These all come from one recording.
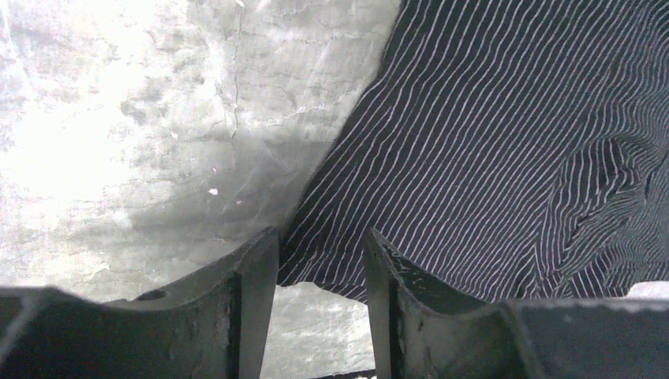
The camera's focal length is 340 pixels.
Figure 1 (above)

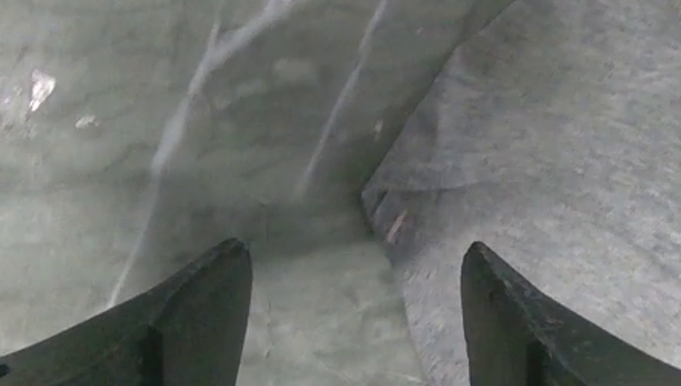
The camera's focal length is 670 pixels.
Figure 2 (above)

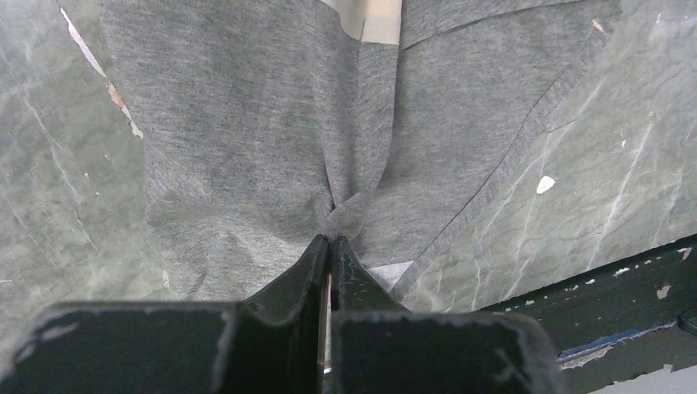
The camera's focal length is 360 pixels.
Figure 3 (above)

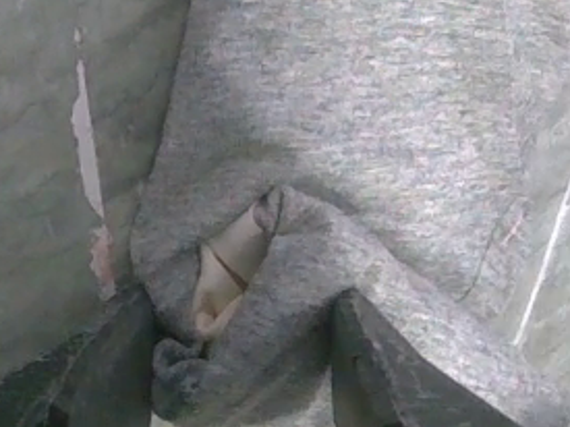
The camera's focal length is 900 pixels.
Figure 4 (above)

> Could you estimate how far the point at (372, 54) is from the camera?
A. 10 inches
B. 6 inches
B. 6 inches
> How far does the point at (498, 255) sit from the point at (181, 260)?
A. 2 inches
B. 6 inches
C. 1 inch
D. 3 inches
D. 3 inches
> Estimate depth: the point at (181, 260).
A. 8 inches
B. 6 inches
B. 6 inches
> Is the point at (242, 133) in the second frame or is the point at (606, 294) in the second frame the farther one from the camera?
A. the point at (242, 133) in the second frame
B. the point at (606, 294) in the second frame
B. the point at (606, 294) in the second frame
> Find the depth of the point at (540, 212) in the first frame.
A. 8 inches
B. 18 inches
A. 8 inches
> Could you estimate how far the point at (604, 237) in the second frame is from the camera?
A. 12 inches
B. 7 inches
B. 7 inches
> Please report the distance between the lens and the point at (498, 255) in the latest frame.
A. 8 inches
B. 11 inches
A. 8 inches
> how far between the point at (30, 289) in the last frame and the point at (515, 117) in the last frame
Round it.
4 inches.
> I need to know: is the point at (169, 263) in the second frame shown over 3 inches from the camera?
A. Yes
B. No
A. Yes
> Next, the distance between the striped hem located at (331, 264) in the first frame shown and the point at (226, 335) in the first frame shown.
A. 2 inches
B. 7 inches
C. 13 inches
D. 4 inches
D. 4 inches
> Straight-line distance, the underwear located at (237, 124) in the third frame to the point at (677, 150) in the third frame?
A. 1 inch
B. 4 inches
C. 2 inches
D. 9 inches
D. 9 inches
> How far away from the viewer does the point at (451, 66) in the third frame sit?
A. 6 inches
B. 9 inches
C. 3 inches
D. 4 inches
A. 6 inches
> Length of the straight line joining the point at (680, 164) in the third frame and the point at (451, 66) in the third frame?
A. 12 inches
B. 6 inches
B. 6 inches
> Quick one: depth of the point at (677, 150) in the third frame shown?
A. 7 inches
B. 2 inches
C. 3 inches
A. 7 inches
